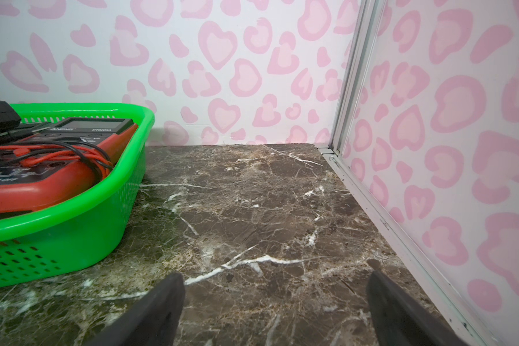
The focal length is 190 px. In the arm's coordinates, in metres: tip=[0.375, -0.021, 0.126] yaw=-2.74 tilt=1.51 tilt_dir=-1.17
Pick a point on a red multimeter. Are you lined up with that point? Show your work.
Red multimeter: pixel (53, 183)
Spot straight below the gripper: below the picture
Error right in the picture ≈ -0.174 m
Error up in the picture ≈ 0.068 m
Picture right, in the arm's axes = (cos(yaw), sin(yaw)) = (cos(-2.74), sin(-2.74)) = (-0.920, -0.391)
Picture up, in the arm's axes = (-sin(yaw), cos(yaw)) = (0.391, -0.920)
Move = error right * picture right + error up * picture up = -0.174 * (-0.920, -0.391) + 0.068 * (0.391, -0.920) = (0.187, 0.005) m
Goal = tip + move = (0.375, -0.021) + (0.187, 0.005) = (0.562, -0.016) m
Length of the move = sqrt(0.187^2 + 0.005^2) = 0.187 m
Lined up (within 0.02 m)? 0.187 >= 0.02, so no
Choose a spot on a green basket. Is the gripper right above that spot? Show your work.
Green basket: pixel (74, 239)
Spot straight below the gripper: below the picture
Error right in the picture ≈ -0.176 m
Error up in the picture ≈ 0.063 m
Picture right, in the arm's axes = (cos(yaw), sin(yaw)) = (cos(-2.74), sin(-2.74)) = (-0.920, -0.391)
Picture up, in the arm's axes = (-sin(yaw), cos(yaw)) = (0.391, -0.920)
Move = error right * picture right + error up * picture up = -0.176 * (-0.920, -0.391) + 0.063 * (0.391, -0.920) = (0.187, 0.011) m
Goal = tip + move = (0.375, -0.021) + (0.187, 0.011) = (0.562, -0.010) m
Length of the move = sqrt(0.187^2 + 0.011^2) = 0.187 m
Lined up (within 0.02 m)? 0.187 >= 0.02, so no
